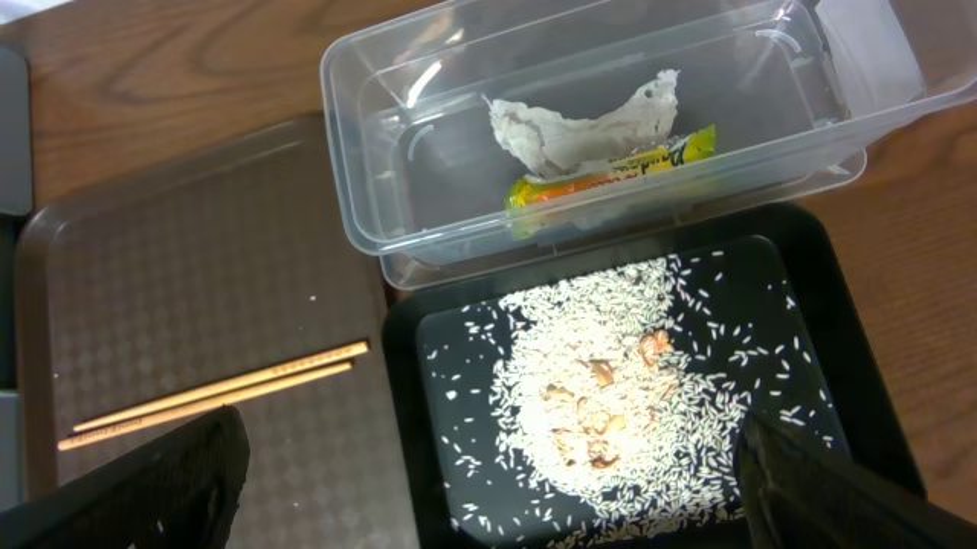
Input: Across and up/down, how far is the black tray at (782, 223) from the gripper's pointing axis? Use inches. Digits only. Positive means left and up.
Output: -7.2, -1.1
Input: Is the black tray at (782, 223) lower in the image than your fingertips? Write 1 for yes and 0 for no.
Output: 0
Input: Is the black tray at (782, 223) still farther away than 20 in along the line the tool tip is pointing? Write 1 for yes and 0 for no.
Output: 0
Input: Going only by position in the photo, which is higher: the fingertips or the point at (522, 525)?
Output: the fingertips
